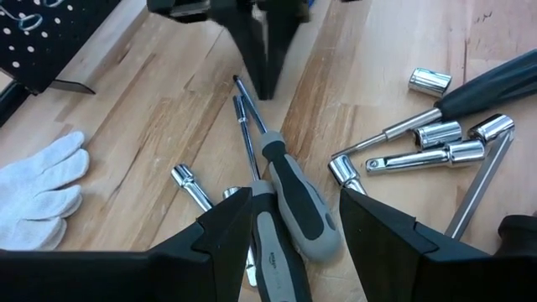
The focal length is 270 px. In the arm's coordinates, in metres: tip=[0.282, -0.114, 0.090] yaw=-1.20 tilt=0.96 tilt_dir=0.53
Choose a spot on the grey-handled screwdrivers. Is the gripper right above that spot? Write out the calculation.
Grey-handled screwdrivers: pixel (289, 209)
Where the gripper would land: (311, 242)
Gap right in the image ≈ -0.013 m
Gap up in the image ≈ 0.022 m
Image right, in the arm's axes = (cos(yaw), sin(yaw)) = (cos(-1.20), sin(-1.20)) = (0.362, -0.932)
Image up, in the arm's axes = (-sin(yaw), cos(yaw)) = (0.932, 0.362)
Move = gap right × image right + gap up × image up = -0.013 × (0.362, -0.932) + 0.022 × (0.932, 0.362) = (0.016, 0.020) m
Target = tip + move = (0.282, -0.114) + (0.016, 0.020) = (0.298, -0.094) m
Distance to move = √(0.016² + 0.020²) = 0.026 m
Lined up (within 0.02 m)? 0.026 ≥ 0.02, so no
